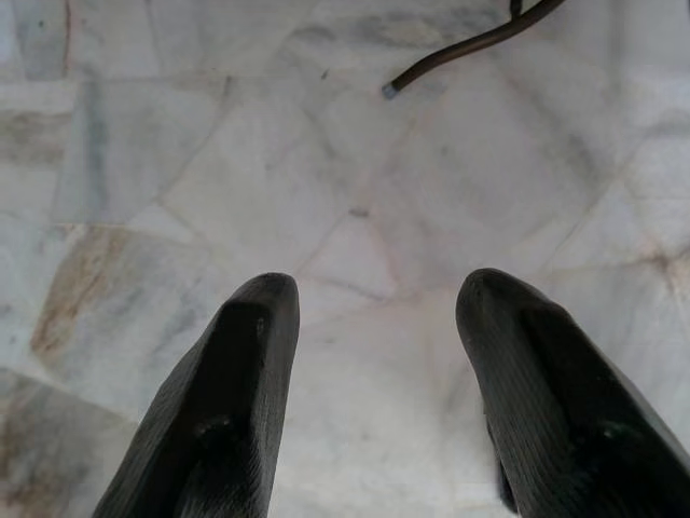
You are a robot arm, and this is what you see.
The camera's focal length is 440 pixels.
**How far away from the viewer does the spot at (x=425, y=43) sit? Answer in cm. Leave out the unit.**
83.4

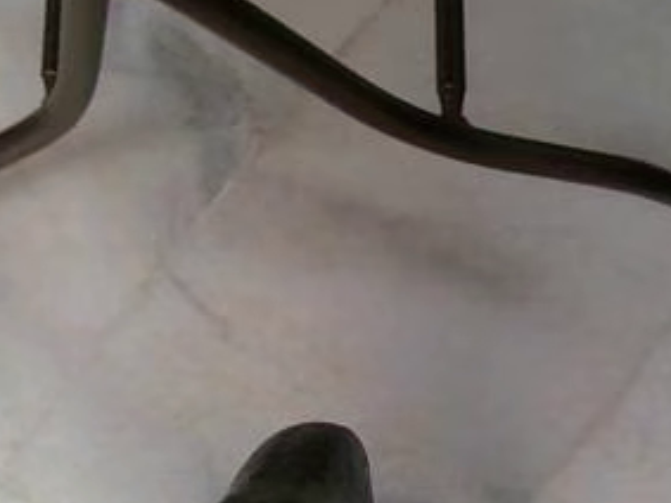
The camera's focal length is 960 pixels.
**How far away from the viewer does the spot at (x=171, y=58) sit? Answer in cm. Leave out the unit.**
78.6

